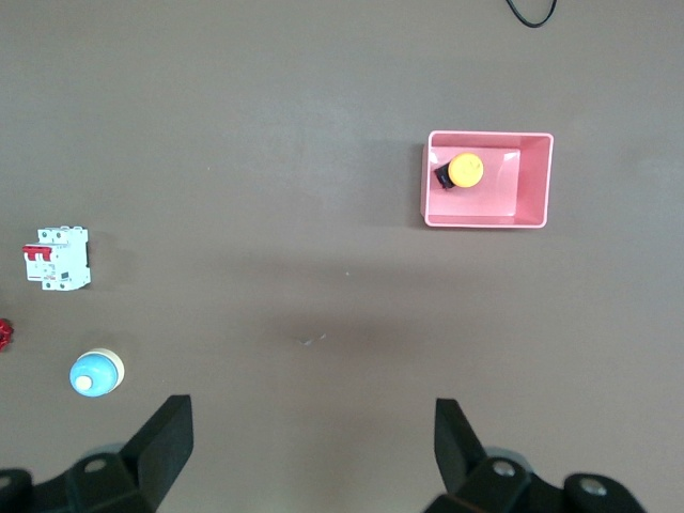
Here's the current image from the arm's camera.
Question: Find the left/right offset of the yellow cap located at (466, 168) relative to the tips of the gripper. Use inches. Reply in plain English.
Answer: Close to 5.9 inches to the right.

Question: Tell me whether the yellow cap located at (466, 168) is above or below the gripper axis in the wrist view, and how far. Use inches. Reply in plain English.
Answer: Nudge it 4.9 inches up.

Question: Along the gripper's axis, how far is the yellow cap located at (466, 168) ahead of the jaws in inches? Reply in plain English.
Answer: 12.4 inches ahead.

